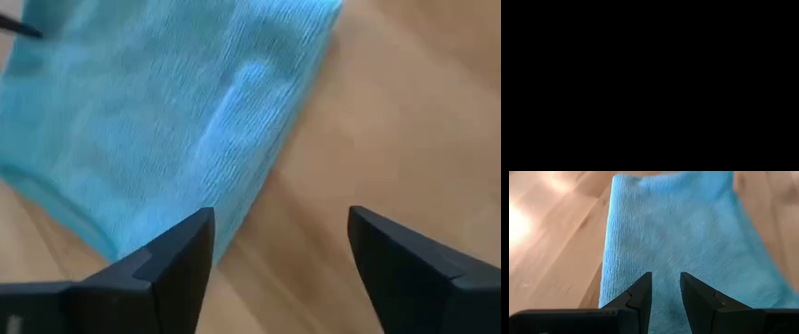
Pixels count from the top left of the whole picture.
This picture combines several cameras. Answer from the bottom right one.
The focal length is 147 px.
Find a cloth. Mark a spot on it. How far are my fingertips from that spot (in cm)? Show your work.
Where the fingertips would meet: pixel (668, 279), depth ≈ 11.0 cm
Cloth: pixel (665, 289), depth ≈ 13.0 cm
Forward = object depth − fingertip depth = 13.0 − 11.0 = 2.0 cm
Right of the fingertips ≈ -0.1 cm
Down from the fingertips ≈ 1.3 cm
Total distance = √(forward² + right² + down²) = √(2.0² + (-0.1)² + 1.3²) = 2.4 cm
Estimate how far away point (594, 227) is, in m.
0.165
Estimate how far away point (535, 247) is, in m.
0.148
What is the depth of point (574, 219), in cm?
16.9
